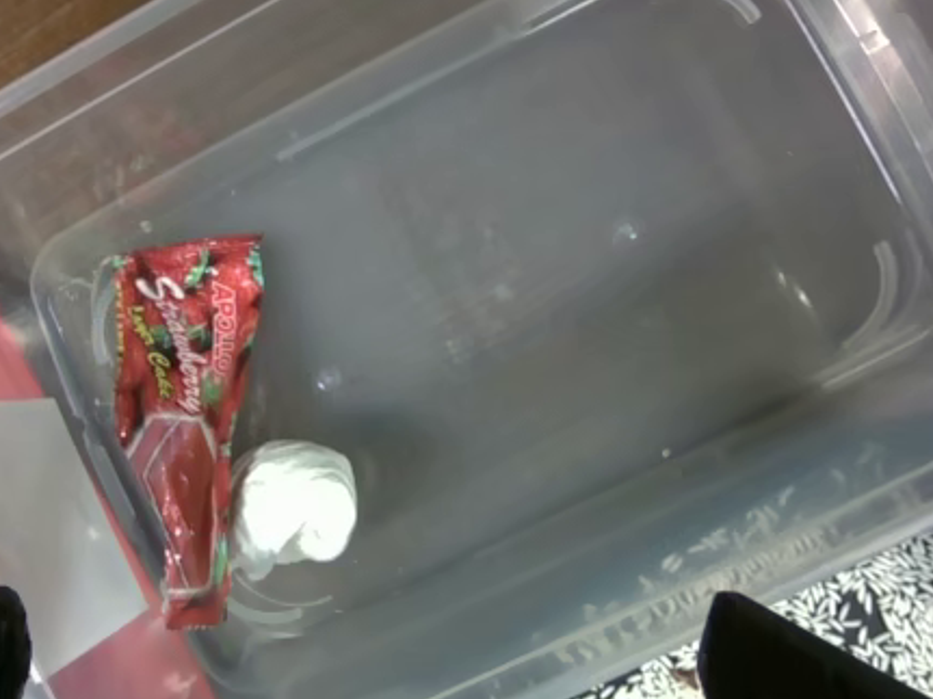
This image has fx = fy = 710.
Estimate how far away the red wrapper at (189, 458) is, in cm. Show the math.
Physical size: about 13.5 cm
Edges: (187, 243), (192, 626)
Size in pixels = sqrt((192 - 187)^2 + (626 - 243)^2) = 383 px
Depth = focal length * physical size / size in pixels = 710 * 13.5 / 383 = 25.0 cm
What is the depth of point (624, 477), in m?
0.255
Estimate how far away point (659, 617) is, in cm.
17.2
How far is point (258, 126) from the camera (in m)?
0.263
